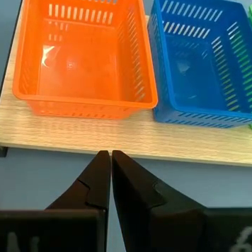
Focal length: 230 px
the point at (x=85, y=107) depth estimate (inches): 7.4
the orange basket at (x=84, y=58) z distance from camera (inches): 10.1
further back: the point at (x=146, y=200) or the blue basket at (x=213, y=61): blue basket at (x=213, y=61)
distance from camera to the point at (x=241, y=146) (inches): 10.7
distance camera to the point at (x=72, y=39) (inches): 10.3
